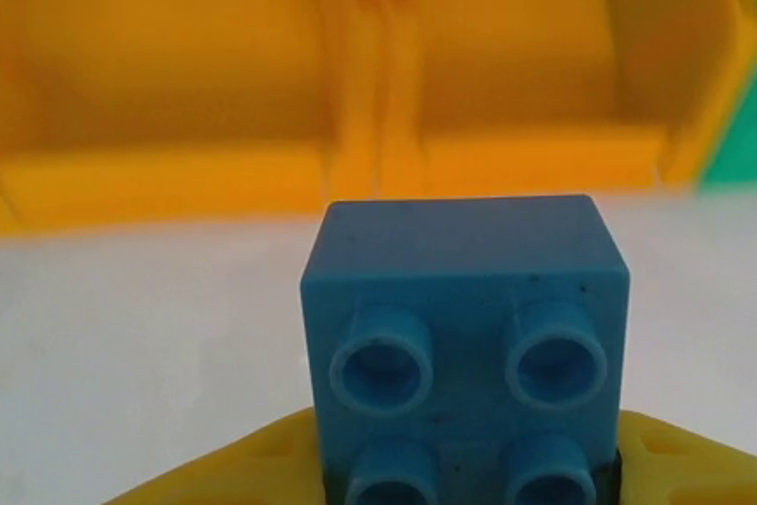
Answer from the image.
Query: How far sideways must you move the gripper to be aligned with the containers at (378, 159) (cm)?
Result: Best guess: 2.9 cm to the left.
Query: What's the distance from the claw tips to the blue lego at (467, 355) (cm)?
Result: 3.3 cm from the fingertips.
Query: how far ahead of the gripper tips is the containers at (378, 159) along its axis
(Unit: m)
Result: 0.124 m forward.
